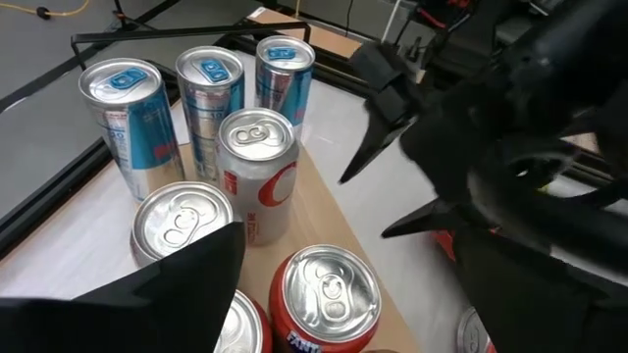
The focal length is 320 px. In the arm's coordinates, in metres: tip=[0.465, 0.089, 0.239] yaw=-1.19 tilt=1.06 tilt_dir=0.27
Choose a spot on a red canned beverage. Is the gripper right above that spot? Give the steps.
Red canned beverage: at (326, 298)
Going straight down, the gripper lands at: (309, 305)
Offset right in the image: about 0.009 m
Offset up in the image: about 0.004 m
Image right, in the arm's axes = (cos(yaw), sin(yaw)) = (cos(-1.19), sin(-1.19)) = (0.372, -0.928)
Image up, in the arm's axes = (-sin(yaw), cos(yaw)) = (0.928, 0.372)
Move = offset right * image right + offset up * image up = 0.009 * (0.372, -0.928) + 0.004 * (0.928, 0.372) = (0.007, -0.007) m
Goal = tip + move = (0.465, 0.089) + (0.007, -0.007) = (0.472, 0.082) m
Length of the move = sqrt(0.007^2 + (-0.007)^2) = 0.010 m
Lined up (within 0.02 m)? 0.010 < 0.02, so yes
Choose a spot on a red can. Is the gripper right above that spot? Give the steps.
Red can: at (245, 333)
Going straight down, the gripper lands at: (309, 305)
Offset right in the image: about -0.030 m
Offset up in the image: about -0.016 m
Image right, in the arm's axes = (cos(yaw), sin(yaw)) = (cos(-1.19), sin(-1.19)) = (0.372, -0.928)
Image up, in the arm's axes = (-sin(yaw), cos(yaw)) = (0.928, 0.372)
Move = offset right * image right + offset up * image up = -0.030 * (0.372, -0.928) + (-0.016) * (0.928, 0.372) = (-0.026, 0.022) m
Goal = tip + move = (0.465, 0.089) + (-0.026, 0.022) = (0.439, 0.111) m
Length of the move = sqrt((-0.026)^2 + 0.022^2) = 0.034 m
Lined up (within 0.02 m)? 0.034 >= 0.02, so no
